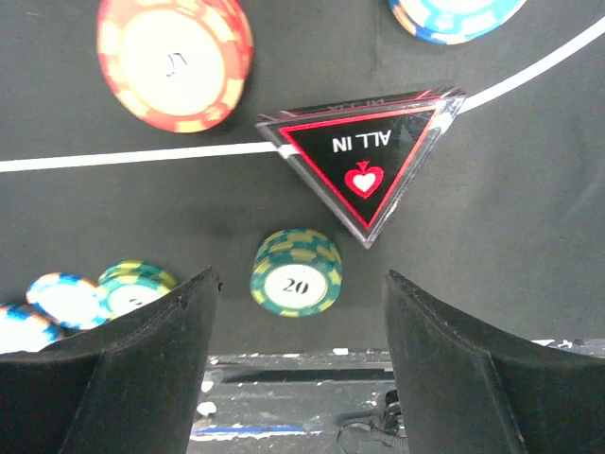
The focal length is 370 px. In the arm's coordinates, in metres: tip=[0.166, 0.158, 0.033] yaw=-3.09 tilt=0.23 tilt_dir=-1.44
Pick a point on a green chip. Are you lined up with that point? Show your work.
Green chip: pixel (295, 272)
Going straight down, the gripper lands at: (299, 264)
Error right in the picture ≈ -0.002 m
Error up in the picture ≈ -0.005 m
Picture right, in the arm's axes = (cos(yaw), sin(yaw)) = (cos(-3.09), sin(-3.09)) = (-0.999, -0.052)
Picture up, in the arm's axes = (-sin(yaw), cos(yaw)) = (0.052, -0.999)
Move = error right * picture right + error up * picture up = -0.002 * (-0.999, -0.052) + (-0.005) * (0.052, -0.999) = (0.002, 0.005) m
Goal = tip + move = (0.166, 0.158) + (0.002, 0.005) = (0.168, 0.163) m
Length of the move = sqrt(0.002^2 + 0.005^2) = 0.005 m
Lined up (within 0.02 m)? 0.005 < 0.02, so yes
